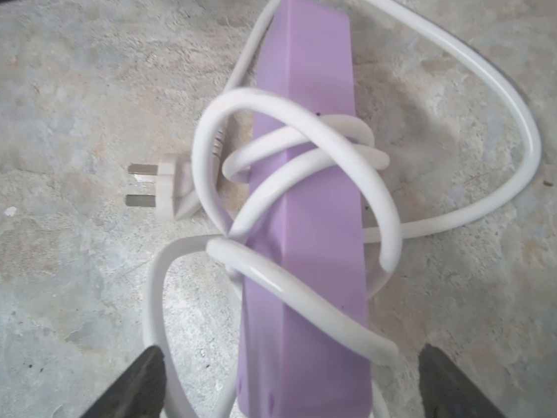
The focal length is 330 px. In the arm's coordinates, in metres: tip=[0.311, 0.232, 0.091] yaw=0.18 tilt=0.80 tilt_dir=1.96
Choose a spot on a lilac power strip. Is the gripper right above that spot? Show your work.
Lilac power strip: pixel (303, 386)
Spot straight below the gripper: (300, 355)
Offset right in the picture: about 0.001 m
Offset up in the picture: about -0.008 m
Picture right, in the arm's axes = (cos(yaw), sin(yaw)) = (cos(0.18), sin(0.18)) = (0.984, 0.179)
Picture up, in the arm's axes = (-sin(yaw), cos(yaw)) = (-0.179, 0.984)
Move = offset right * picture right + offset up * picture up = 0.001 * (0.984, 0.179) + (-0.008) * (-0.179, 0.984) = (0.002, -0.008) m
Goal = tip + move = (0.311, 0.232) + (0.002, -0.008) = (0.313, 0.224) m
Length of the move = sqrt(0.002^2 + (-0.008)^2) = 0.008 m
Lined up (within 0.02 m)? 0.008 < 0.02, so yes
